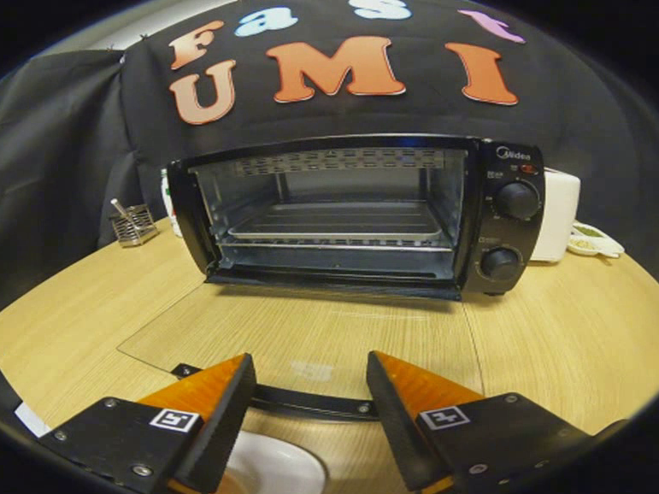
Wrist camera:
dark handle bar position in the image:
(304, 404)
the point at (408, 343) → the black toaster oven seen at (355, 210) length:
0.219 m
